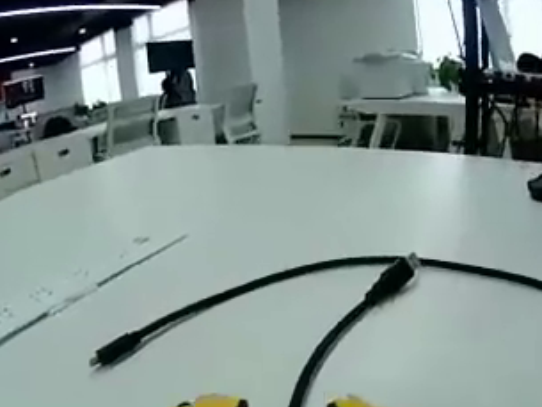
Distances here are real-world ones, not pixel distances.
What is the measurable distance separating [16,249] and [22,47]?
21.897 feet

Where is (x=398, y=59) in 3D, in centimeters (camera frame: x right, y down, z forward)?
(72.1, -82.4, 194.1)

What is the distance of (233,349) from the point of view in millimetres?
209

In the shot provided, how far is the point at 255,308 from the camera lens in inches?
9.75

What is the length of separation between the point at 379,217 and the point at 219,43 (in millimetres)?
4050

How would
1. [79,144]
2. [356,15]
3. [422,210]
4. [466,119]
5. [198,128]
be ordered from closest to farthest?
[422,210]
[466,119]
[79,144]
[198,128]
[356,15]

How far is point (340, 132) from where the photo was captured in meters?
4.575

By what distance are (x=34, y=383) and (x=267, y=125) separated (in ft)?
13.322

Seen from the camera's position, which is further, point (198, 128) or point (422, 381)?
point (198, 128)

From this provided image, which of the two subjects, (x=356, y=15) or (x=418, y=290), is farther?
(x=356, y=15)

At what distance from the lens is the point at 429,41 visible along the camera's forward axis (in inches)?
145.42

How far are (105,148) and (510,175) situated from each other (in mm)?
2445

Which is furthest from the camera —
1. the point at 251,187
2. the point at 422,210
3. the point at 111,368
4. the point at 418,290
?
the point at 251,187

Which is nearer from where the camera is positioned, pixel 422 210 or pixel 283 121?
pixel 422 210

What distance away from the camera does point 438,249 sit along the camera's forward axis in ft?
0.970

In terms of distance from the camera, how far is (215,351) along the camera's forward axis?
20.9cm

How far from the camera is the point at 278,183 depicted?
20.54 inches

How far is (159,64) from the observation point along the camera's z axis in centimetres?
363.1

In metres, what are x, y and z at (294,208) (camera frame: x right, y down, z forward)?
(0.026, 0.006, 0.420)

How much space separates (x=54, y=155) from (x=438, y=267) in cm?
234.4

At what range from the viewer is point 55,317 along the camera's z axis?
0.250m

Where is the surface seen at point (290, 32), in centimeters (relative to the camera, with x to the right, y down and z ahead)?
(24.5, -221.5, 452.6)

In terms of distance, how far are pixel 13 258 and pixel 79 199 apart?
0.696 ft
